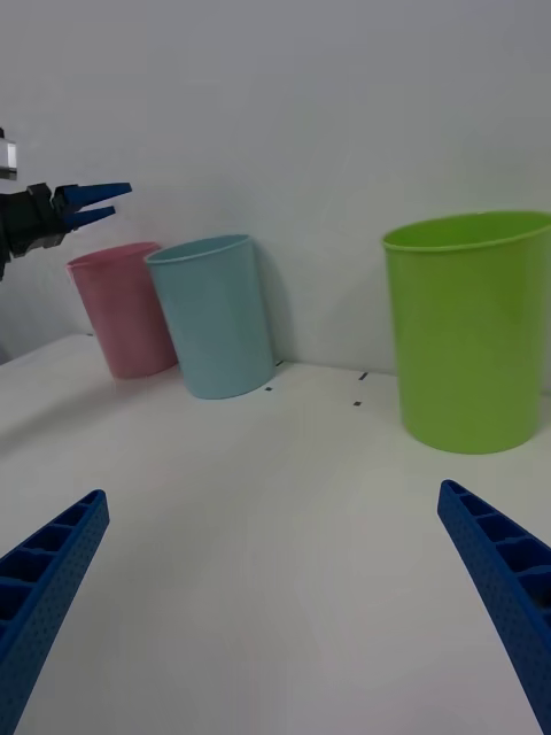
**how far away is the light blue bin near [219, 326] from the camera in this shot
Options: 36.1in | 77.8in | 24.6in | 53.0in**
24.6in

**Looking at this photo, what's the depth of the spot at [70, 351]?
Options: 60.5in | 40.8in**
40.8in

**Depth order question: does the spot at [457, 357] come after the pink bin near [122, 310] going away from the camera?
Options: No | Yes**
No

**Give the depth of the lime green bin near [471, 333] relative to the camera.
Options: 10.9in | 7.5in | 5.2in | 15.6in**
15.6in

